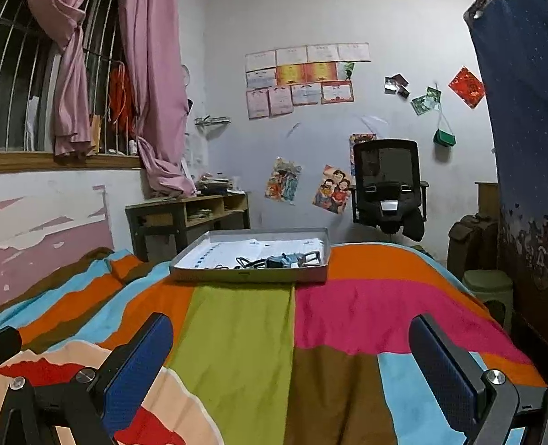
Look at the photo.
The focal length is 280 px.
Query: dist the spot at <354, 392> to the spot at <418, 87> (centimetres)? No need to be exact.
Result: It's about 260 cm.
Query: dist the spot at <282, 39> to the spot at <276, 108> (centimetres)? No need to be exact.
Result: It's about 75 cm.
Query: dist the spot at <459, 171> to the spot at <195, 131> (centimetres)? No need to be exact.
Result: It's about 241 cm.
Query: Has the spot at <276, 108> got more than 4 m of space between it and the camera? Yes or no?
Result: No.
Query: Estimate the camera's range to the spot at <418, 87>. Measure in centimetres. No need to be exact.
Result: Maybe 209 cm.
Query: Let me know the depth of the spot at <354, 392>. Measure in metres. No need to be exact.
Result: 0.31 m or so.
